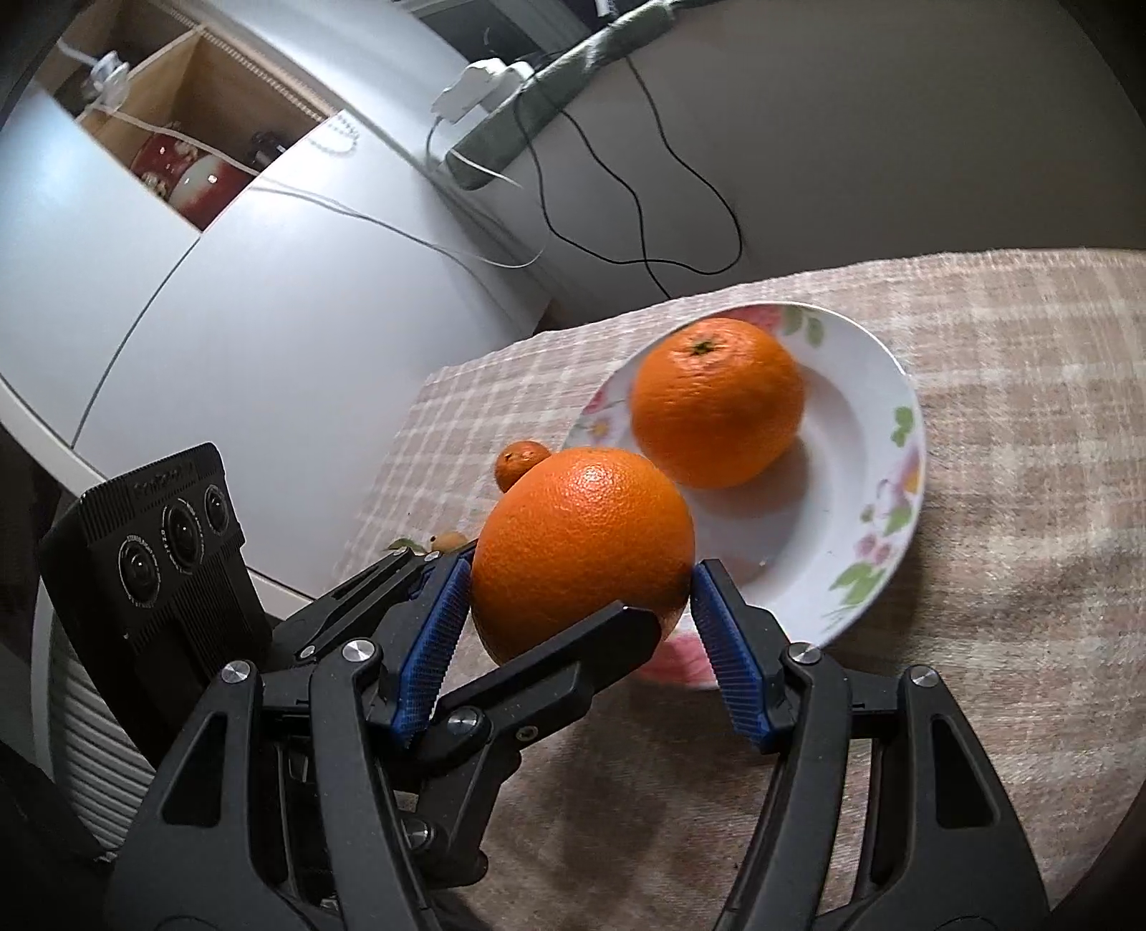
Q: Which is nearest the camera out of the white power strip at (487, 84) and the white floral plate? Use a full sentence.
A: Weighing the white power strip at (487, 84) against the white floral plate for camera distance, the nearer is the white floral plate.
